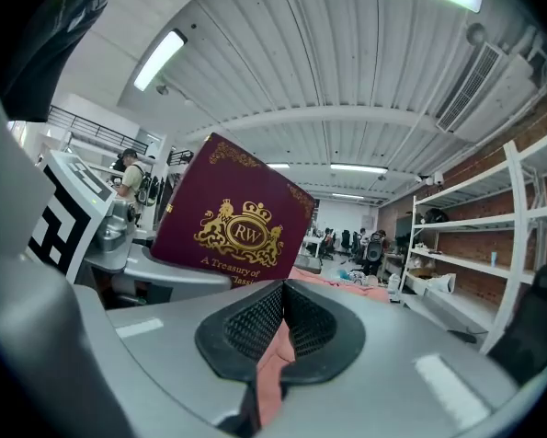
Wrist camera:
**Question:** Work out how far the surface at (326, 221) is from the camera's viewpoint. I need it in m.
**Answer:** about 5.12 metres

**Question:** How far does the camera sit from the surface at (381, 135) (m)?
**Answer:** about 1.74 metres

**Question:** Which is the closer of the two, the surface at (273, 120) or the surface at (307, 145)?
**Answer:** the surface at (273, 120)

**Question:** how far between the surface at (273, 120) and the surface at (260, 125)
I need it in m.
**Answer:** about 0.29 metres

